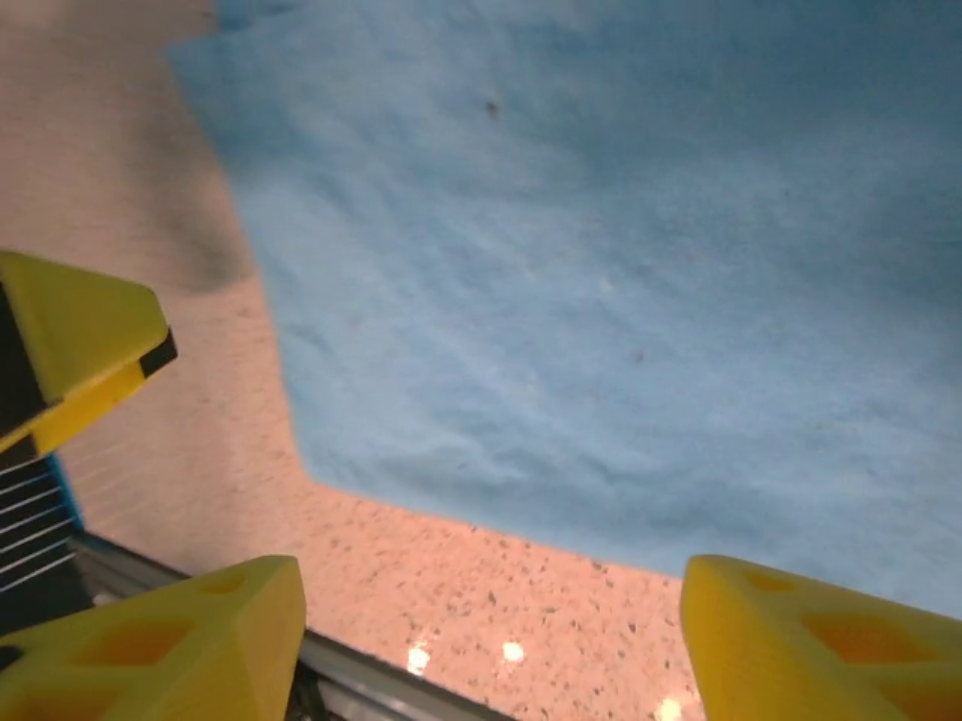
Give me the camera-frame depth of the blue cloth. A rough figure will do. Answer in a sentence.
In camera coordinates, the blue cloth has a depth of 16 centimeters.
